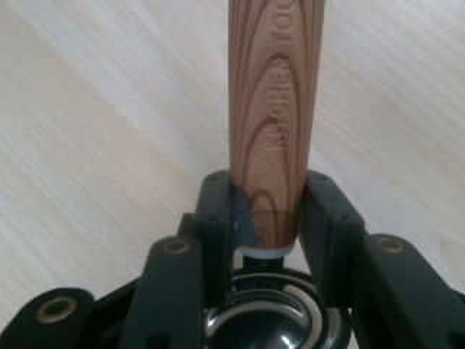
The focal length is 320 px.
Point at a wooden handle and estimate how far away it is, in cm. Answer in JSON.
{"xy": [276, 25], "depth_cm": 7.4}
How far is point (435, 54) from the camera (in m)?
0.167
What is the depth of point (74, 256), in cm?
15.6
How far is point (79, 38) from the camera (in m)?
0.172
